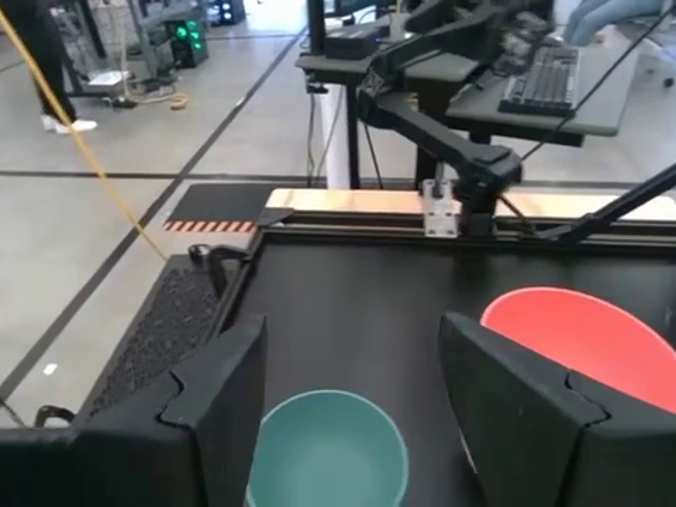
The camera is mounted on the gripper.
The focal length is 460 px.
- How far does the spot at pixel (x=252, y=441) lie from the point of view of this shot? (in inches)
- about 3.5 inches
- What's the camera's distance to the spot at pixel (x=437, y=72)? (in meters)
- about 1.099 meters
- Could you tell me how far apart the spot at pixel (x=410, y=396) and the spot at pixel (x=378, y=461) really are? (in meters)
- about 0.113 meters
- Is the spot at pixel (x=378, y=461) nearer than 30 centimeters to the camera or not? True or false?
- false
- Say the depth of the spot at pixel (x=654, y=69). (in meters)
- about 3.966 meters
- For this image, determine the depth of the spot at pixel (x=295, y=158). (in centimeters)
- about 302.0 centimeters
